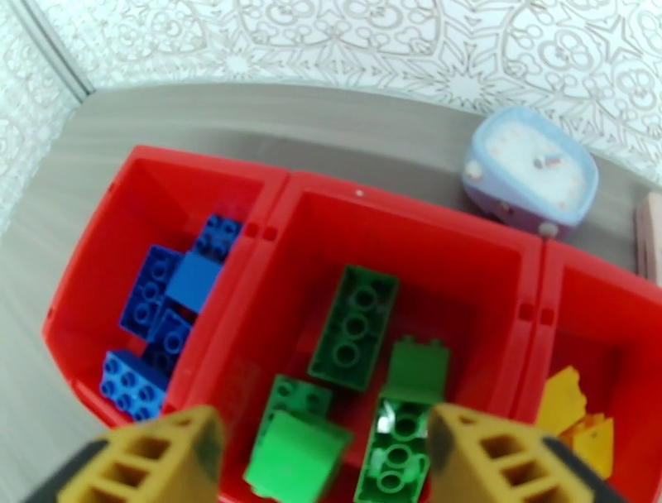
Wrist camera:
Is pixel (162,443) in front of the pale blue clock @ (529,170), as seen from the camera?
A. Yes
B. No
A.
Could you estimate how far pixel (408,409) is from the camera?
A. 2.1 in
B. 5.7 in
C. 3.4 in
B.
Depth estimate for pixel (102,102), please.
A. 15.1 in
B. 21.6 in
A.
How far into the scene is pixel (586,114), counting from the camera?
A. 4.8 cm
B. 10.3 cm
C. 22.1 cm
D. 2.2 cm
C.
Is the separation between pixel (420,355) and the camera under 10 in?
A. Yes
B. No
A.
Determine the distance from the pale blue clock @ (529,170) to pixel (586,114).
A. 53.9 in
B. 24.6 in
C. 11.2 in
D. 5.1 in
D.
